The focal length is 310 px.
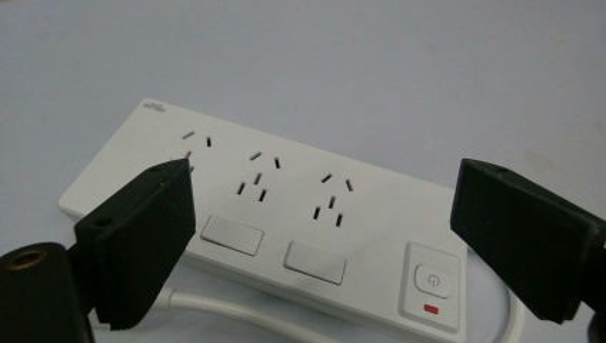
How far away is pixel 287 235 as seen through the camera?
0.161 meters

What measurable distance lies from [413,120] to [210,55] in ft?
0.588

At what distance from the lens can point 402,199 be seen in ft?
0.584

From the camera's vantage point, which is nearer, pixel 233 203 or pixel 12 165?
pixel 233 203

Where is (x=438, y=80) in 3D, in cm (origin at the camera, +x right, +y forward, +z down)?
(12.0, 27.6, -8.1)

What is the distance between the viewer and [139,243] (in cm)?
7.2

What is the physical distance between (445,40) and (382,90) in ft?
0.363

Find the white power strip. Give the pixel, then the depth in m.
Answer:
[286,215], 0.167 m

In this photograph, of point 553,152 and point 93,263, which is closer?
point 93,263

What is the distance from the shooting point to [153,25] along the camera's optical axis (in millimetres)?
283

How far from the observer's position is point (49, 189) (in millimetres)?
188

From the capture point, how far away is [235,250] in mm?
154

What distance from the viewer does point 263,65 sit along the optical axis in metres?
0.266

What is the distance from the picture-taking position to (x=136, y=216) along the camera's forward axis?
0.232 feet

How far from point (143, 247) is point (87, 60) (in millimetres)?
249

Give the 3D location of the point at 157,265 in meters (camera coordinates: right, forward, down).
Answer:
(-0.037, 0.079, 0.024)

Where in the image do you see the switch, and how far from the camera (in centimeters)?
(430, 280), 15.2 centimeters

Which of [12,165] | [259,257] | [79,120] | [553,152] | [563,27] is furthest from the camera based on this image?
[563,27]

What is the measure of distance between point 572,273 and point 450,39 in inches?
12.03
